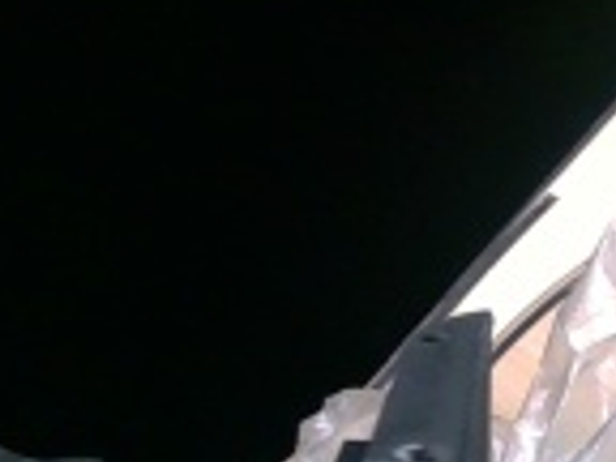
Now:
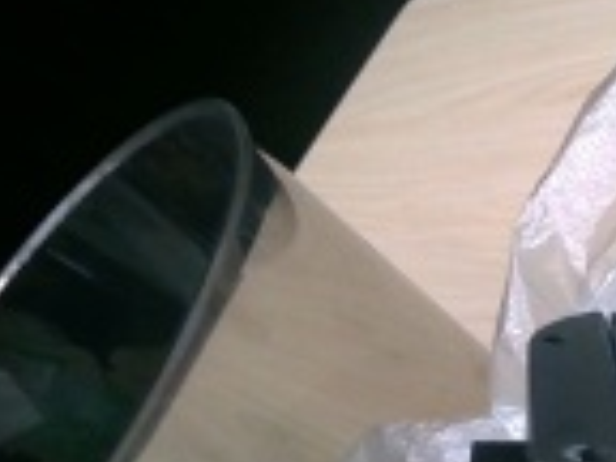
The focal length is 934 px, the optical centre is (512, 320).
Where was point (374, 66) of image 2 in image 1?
out of view
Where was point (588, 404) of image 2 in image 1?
on the gripper
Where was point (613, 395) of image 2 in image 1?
on the gripper
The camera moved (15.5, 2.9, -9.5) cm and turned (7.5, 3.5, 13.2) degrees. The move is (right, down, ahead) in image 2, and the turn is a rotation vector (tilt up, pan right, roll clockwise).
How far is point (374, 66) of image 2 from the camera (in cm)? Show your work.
Same point in image 1: out of view, so can't triangulate
Depth by eye ≈ 63.2 cm
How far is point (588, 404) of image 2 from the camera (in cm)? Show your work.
Same point in image 1: it moves with the camera, so can't triangulate
Depth by eye ≈ 9.2 cm
